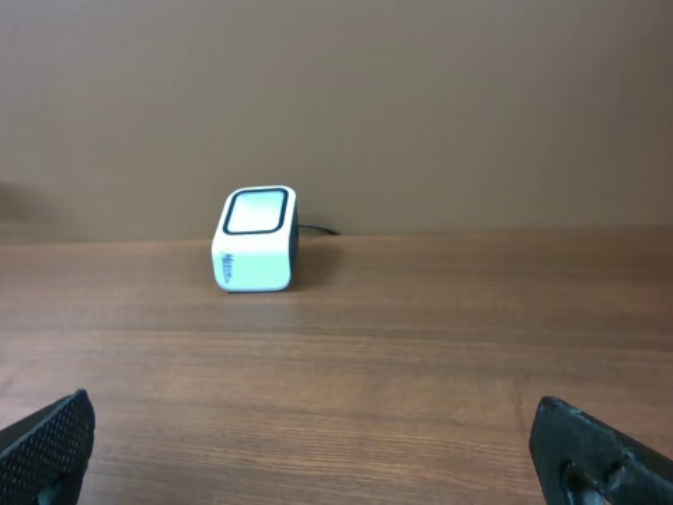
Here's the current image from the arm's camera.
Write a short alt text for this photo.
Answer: Small cube-shaped device on a wooden tabletop
How far is the spot at x=624, y=256 to the scanner at pixel x=254, y=237? (in m) Answer in JSON.
Answer: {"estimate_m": 0.419}
Depth check: is the spot at x=261, y=126 in front of the scanner at pixel x=254, y=237 from the camera's point of view? Answer in JSON.
Answer: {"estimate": false}
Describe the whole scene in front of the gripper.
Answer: A small boxy device with rounded corners and a square panel on top sits near the back of a wooden surface, with a cable running out behind it. A plain wall rises behind the surface. Two dark gripper fingers show at the lower left and lower right corners.
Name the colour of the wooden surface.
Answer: The wooden surface is brown.
